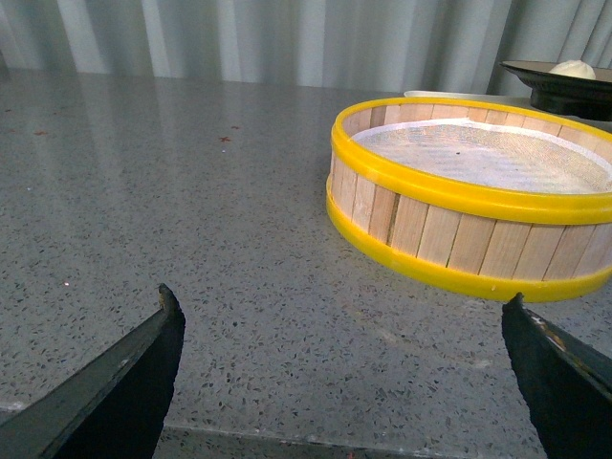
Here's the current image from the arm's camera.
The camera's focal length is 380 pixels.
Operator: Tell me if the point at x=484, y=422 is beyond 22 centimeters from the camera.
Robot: no
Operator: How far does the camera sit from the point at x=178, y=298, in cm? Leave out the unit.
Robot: 21.1
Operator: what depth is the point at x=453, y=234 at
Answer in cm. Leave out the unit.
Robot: 21.0
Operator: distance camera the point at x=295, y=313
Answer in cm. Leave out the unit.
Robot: 20.6
